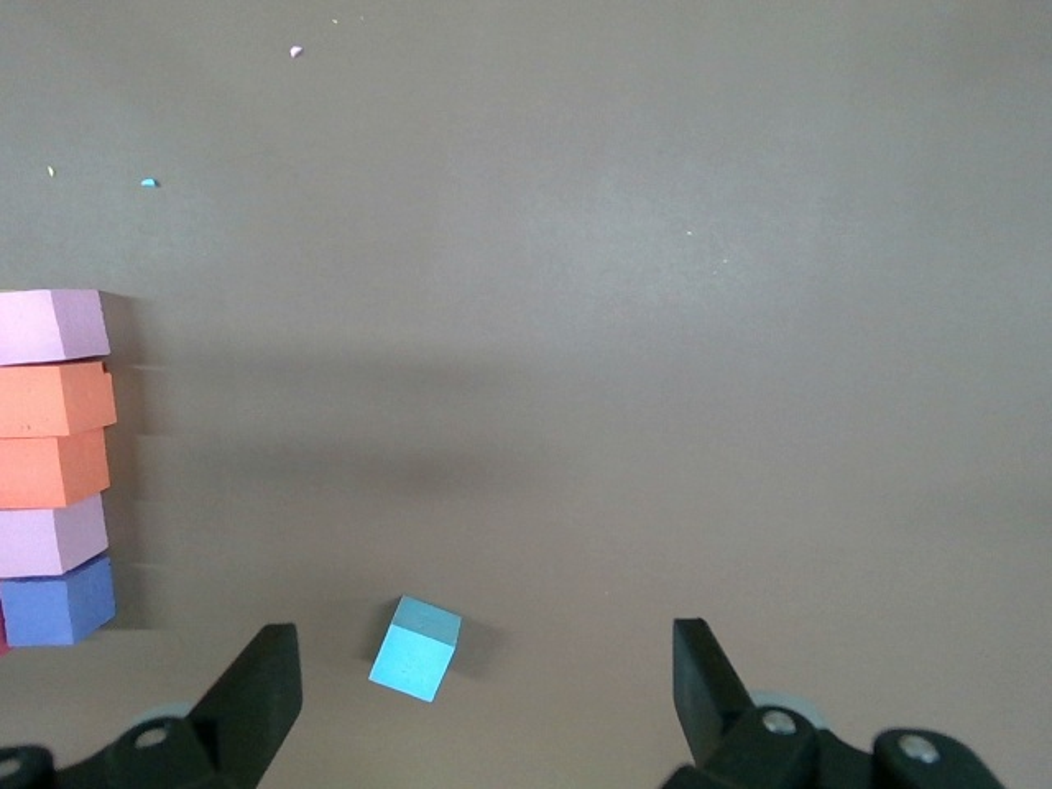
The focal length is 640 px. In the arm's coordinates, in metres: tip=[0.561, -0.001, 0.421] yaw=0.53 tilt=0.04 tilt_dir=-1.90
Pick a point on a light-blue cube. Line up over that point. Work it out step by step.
Light-blue cube: pixel (418, 648)
Going straight down, the gripper lands at: (528, 395)
Offset right in the image ≈ -0.099 m
Offset up in the image ≈ -0.218 m
Image right, in the arm's axes = (cos(yaw), sin(yaw)) = (cos(0.53), sin(0.53)) = (0.863, 0.506)
Image up, in the arm's axes = (-sin(yaw), cos(yaw)) = (-0.506, 0.863)
Move = offset right × image right + offset up × image up = -0.099 × (0.863, 0.506) + (-0.218) × (-0.506, 0.863) = (0.025, -0.238) m
Goal = tip + move = (0.561, -0.001) + (0.025, -0.238) = (0.586, -0.239) m
Length of the move = √(0.025² + (-0.238)²) = 0.239 m
Already lined up (within 0.02 m)? 0.239 ≥ 0.02, so no
